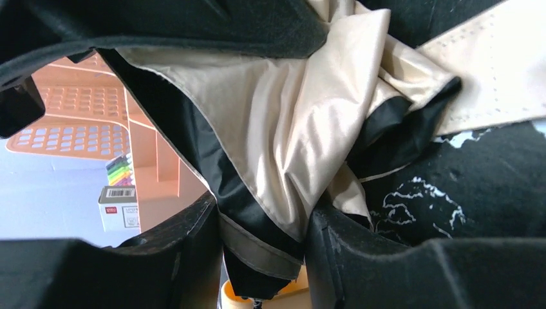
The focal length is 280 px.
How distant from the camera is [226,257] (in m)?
0.119

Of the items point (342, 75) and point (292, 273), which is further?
point (292, 273)

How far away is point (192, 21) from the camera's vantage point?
0.092 meters

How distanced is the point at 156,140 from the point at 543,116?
312mm

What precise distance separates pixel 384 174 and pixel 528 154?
46 millimetres

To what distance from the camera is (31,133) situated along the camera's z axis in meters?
0.477

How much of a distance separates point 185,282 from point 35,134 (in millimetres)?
561

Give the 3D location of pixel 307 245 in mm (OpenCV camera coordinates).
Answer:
(17, 38, 121)

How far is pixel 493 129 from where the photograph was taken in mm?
79

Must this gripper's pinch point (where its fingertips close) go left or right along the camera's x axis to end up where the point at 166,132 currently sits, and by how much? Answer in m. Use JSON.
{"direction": "left", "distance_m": 0.039}

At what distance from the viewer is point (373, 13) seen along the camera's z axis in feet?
0.308

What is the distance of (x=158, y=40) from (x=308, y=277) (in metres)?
0.115

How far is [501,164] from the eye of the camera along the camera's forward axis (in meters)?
0.078

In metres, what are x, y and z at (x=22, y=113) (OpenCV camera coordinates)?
(-0.133, -0.024, 0.149)

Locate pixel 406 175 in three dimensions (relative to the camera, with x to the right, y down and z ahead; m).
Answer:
(0.053, 0.007, 0.105)

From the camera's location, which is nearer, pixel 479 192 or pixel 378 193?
pixel 479 192

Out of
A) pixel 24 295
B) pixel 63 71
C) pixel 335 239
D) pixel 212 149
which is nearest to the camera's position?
pixel 24 295

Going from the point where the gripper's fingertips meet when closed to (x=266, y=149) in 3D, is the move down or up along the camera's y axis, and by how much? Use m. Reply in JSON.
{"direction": "up", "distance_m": 0.020}

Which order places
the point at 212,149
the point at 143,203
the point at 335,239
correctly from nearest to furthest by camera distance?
the point at 335,239, the point at 212,149, the point at 143,203

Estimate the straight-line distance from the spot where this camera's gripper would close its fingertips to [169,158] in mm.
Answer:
218

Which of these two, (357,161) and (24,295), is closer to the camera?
(24,295)

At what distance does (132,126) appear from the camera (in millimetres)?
321

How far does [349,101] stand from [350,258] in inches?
2.07

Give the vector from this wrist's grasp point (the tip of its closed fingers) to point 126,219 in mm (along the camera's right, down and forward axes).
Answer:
(-183, 65, 213)

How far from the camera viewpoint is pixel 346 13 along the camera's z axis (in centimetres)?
10.5

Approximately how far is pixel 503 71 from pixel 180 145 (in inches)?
4.31

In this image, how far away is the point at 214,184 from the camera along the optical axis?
0.110 meters
